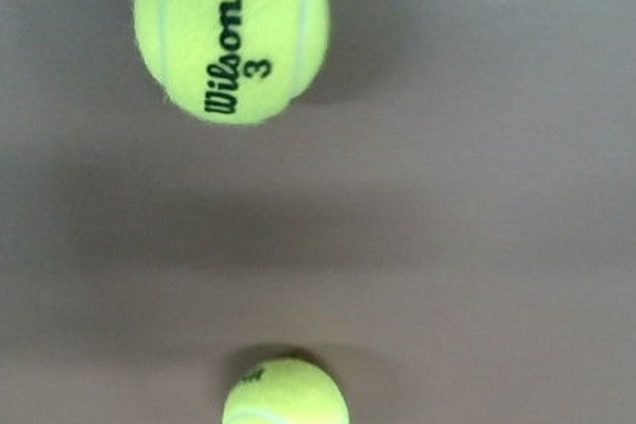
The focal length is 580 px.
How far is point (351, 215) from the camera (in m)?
0.278
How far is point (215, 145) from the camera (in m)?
0.265
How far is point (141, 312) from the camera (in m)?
0.320
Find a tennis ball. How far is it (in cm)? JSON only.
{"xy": [230, 2], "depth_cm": 18.3}
